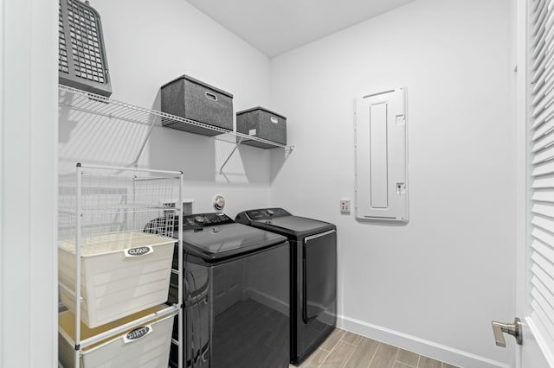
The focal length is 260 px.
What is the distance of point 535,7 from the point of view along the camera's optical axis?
65 centimetres

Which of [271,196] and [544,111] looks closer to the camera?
[544,111]

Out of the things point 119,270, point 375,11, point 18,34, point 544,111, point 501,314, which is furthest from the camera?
point 375,11

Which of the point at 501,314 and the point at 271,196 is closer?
the point at 501,314

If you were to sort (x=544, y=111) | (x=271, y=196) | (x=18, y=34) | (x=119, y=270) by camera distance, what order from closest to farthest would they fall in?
1. (x=18, y=34)
2. (x=544, y=111)
3. (x=119, y=270)
4. (x=271, y=196)

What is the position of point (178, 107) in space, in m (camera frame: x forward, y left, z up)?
(1.72, 0.64, 0.50)

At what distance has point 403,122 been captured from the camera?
2131mm

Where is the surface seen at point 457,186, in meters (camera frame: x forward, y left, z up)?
(1.93, -1.33, -0.02)

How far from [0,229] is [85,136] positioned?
1.40 m

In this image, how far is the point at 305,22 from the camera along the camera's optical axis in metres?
2.36

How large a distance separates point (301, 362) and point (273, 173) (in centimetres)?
176

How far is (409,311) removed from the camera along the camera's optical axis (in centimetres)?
210

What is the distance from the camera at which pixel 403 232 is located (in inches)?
83.7

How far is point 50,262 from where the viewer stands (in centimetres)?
44

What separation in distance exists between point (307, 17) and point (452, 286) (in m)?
2.47

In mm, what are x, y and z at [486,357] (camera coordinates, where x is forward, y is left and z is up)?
(1805, -1436, -1192)

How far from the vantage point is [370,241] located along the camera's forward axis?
229 cm

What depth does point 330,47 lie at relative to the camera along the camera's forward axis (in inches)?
100

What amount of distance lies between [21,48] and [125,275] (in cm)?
102

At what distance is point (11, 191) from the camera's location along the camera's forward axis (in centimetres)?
40

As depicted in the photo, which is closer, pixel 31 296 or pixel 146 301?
pixel 31 296

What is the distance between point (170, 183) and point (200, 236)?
50 cm

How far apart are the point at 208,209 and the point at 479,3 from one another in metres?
2.53
